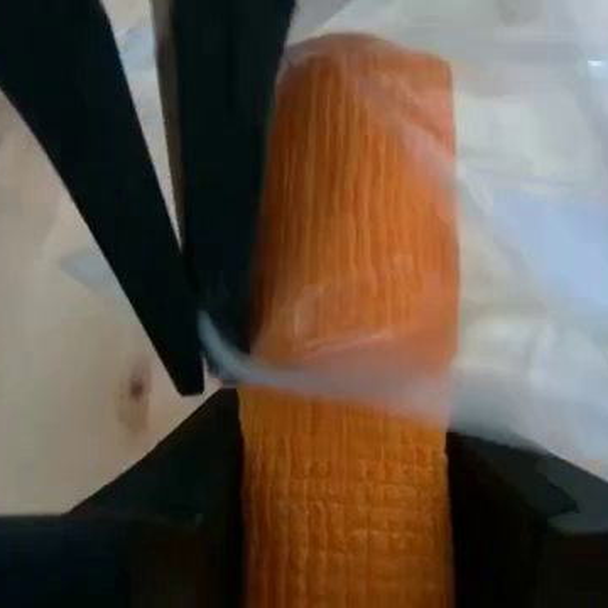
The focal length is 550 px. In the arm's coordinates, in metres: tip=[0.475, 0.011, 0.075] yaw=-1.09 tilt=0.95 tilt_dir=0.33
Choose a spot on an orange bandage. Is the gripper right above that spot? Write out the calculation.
Orange bandage: pixel (353, 254)
Spot straight below the gripper: (333, 399)
Error right in the picture: about -0.008 m (as if seen from straight overhead; perspective puts the point's pixel right of the landing spot)
Error up in the picture: about 0.006 m
Picture right, in the arm's axes = (cos(yaw), sin(yaw)) = (cos(-1.09), sin(-1.09)) = (0.462, -0.887)
Picture up, in the arm's axes = (-sin(yaw), cos(yaw)) = (0.887, 0.462)
Move = error right * picture right + error up * picture up = -0.008 * (0.462, -0.887) + 0.006 * (0.887, 0.462) = (0.002, 0.010) m
New position = tip + move = (0.475, 0.011) + (0.002, 0.010) = (0.477, 0.021) m
Distance to move = sqrt(0.002^2 + 0.010^2) = 0.010 m
Lined up (within 0.02 m)? 0.010 < 0.02, so yes
